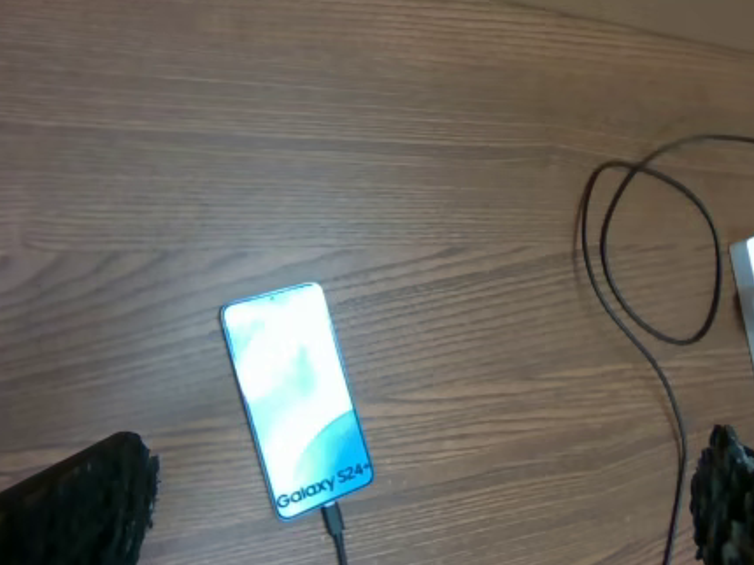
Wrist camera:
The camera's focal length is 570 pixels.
[request] The phone at <311, 441>: how wide?
[reply] 7 centimeters.
[request] So how long's the phone at <311, 441>?
[reply] 16 centimeters.
[request] Quick one: depth of the phone at <311, 441>?
[reply] 41 centimeters.
